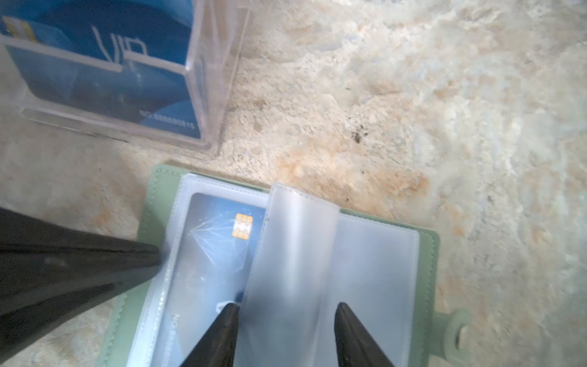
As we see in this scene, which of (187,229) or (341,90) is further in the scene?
(341,90)

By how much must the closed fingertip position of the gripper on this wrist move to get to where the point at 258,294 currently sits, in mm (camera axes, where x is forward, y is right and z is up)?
(3, -11, 8)

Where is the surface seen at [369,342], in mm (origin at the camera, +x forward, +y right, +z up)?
(66, 28, -43)

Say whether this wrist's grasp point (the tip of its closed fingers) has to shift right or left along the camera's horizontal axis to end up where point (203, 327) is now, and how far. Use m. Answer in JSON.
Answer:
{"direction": "left", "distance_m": 0.037}

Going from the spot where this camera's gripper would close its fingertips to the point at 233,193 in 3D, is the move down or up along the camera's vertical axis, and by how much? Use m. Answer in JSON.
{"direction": "up", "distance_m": 0.052}

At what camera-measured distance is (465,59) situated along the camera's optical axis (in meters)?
0.135

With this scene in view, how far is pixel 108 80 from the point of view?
89 millimetres

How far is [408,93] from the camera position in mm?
130

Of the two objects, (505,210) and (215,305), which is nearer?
(215,305)

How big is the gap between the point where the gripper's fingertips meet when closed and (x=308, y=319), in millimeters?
14

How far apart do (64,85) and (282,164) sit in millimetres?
106

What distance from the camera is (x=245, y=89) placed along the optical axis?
4.79 inches

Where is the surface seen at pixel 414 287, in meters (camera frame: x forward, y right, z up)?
(0.114, 0.073, -0.047)

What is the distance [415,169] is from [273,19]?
123mm

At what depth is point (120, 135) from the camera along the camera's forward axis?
110 millimetres

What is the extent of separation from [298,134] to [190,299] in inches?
3.86

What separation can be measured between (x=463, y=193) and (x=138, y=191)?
0.616ft

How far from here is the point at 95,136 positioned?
0.367 ft

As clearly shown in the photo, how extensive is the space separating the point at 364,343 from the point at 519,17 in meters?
0.222

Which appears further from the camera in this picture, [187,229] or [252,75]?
[252,75]

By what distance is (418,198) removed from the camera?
0.122 metres

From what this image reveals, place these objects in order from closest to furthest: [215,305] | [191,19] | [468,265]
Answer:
[191,19]
[215,305]
[468,265]

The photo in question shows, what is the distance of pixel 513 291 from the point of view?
12.0 centimetres

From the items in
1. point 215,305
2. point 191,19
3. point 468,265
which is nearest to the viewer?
point 191,19

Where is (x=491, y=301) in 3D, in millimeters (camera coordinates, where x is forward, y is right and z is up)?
(119, 120, -56)

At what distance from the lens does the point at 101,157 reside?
11.1 centimetres

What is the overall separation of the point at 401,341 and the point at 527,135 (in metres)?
0.145
